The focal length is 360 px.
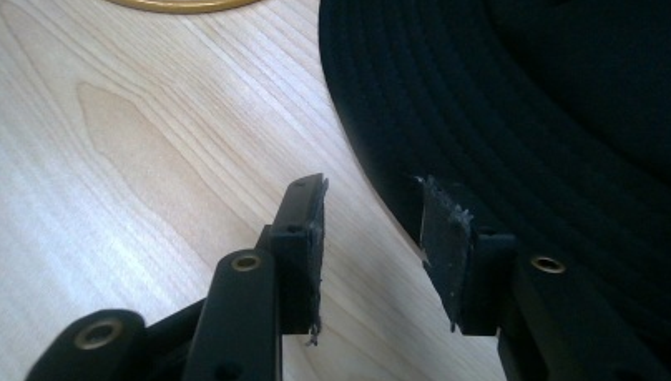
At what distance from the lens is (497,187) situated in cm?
13.6

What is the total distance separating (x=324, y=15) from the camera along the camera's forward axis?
168 mm

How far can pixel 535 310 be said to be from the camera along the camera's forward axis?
0.060 m

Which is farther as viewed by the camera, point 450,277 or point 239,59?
point 239,59

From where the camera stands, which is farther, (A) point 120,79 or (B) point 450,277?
(A) point 120,79

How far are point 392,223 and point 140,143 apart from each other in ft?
0.350

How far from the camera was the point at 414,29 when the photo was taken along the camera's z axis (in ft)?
0.509

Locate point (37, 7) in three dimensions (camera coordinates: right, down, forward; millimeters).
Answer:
(-135, -83, 164)

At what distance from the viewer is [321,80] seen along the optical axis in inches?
6.41

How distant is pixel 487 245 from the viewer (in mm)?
72

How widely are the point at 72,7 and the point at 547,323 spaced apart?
0.709 feet

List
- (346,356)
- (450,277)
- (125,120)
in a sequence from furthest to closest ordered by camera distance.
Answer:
1. (125,120)
2. (346,356)
3. (450,277)

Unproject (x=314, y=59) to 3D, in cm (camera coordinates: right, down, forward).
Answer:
(-1.0, -6.1, 16.6)

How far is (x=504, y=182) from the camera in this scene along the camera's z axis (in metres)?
0.137

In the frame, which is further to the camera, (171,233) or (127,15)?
(127,15)

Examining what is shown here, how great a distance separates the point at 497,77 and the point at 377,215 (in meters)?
0.073

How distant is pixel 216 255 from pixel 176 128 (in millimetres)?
56

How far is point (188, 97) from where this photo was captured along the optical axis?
15.5 centimetres

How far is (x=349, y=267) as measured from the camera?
0.136 meters

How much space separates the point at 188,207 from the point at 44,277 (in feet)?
0.175

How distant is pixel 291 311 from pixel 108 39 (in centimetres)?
15.6

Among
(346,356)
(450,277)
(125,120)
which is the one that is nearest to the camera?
(450,277)

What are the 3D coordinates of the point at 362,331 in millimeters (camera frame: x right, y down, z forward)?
(10, 50, 129)
